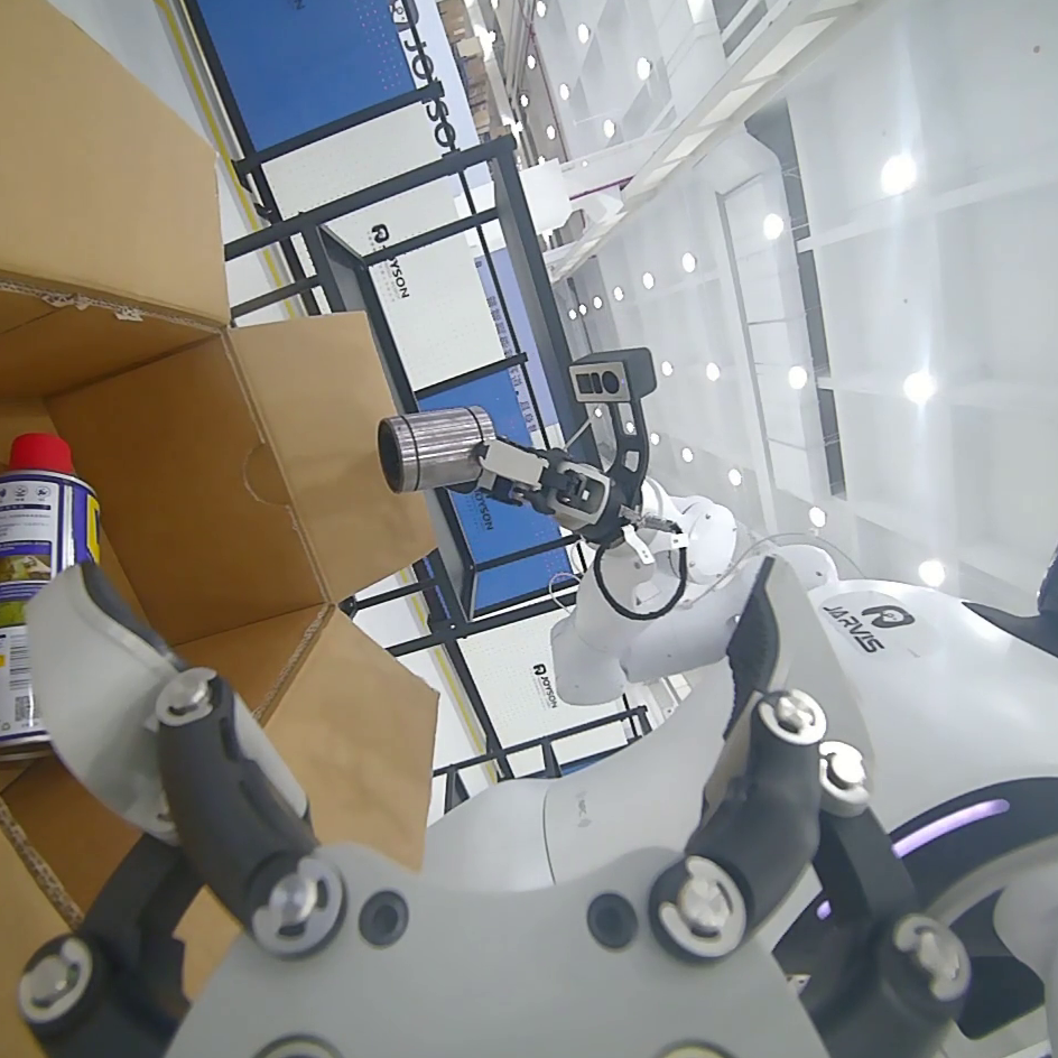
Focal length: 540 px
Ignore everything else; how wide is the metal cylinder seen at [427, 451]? Probably around 5.3 centimeters.
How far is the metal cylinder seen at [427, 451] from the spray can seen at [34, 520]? It comes to 23.1 centimeters.
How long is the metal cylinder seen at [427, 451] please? Looks like 7.5 centimeters.
